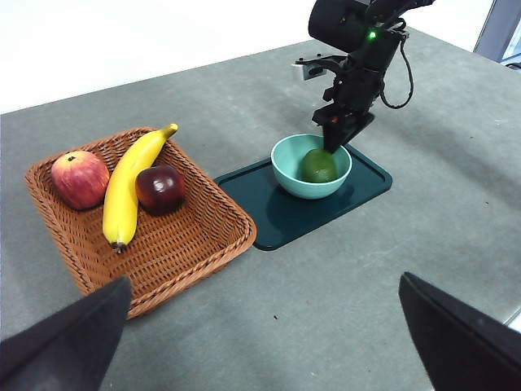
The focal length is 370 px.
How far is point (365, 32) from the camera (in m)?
0.45
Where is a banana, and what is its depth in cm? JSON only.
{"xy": [120, 208], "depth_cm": 47.1}
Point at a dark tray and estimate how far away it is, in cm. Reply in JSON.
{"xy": [282, 216], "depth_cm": 53.5}
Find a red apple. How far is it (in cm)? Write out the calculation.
Pixel: (80, 174)
Opposite edges: (68, 153), (95, 206)
Apparent size = √((95 − 68)² + (206 − 153)²) = 59 px
Physical size ≈ 7.7 cm
Depth = focal length × physical size / apparent size = 370 × 7.7 / 59 = 48.3 cm
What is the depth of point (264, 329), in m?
0.41
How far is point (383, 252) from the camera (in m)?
0.50
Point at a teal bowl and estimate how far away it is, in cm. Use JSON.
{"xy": [288, 152], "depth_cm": 57.8}
